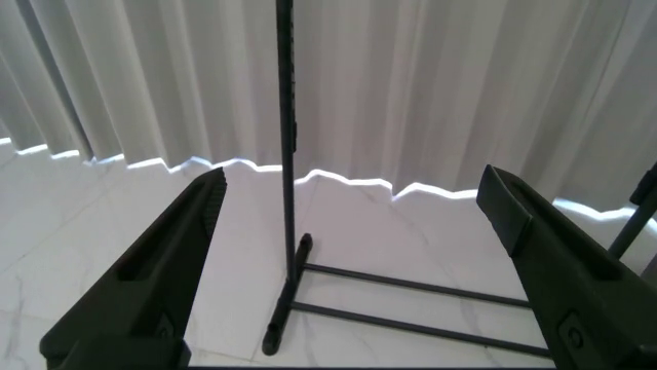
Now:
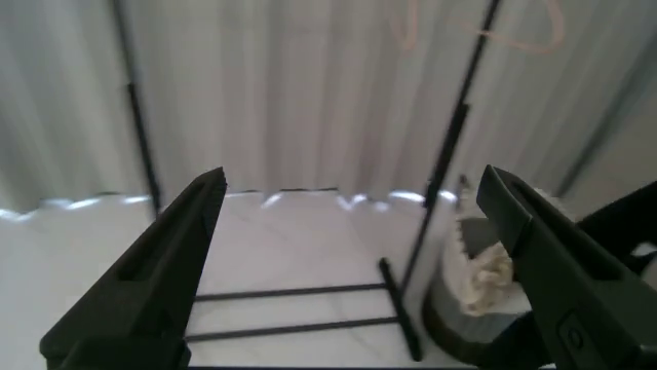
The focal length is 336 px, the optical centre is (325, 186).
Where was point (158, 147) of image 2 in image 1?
[293, 113]
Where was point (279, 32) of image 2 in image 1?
out of view
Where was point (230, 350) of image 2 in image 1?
[338, 332]
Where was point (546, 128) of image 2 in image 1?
out of view
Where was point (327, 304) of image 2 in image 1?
[458, 310]
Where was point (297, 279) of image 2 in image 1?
[421, 272]
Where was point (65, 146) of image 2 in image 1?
[215, 107]
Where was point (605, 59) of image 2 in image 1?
out of view
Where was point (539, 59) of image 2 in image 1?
out of view
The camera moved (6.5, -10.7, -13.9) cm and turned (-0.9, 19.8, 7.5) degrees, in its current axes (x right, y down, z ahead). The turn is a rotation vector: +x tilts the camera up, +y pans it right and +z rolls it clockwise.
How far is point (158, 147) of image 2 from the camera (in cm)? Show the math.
Match in image 1: (293, 113)
Lens distortion: small
Without the rotation = (293, 113) rotated by (0.9, -19.8, -7.5) degrees = (155, 113)
Parallax in y = 113 - 147 = -34 px
Pixels from centre = 113 - 186 = -73 px
Depth = (focal length * move down - pixels from centre * move ahead) / parallax = (336 * (-10.7) - (-73) * (-13.9)) / (-34) = (-3595.2 - 1014.7) / (-34) = -4609.9 / (-34) = 135.6 cm
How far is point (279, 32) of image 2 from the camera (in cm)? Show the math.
Match in image 1: out of view, so can't triangulate
Depth: about 123.0 cm
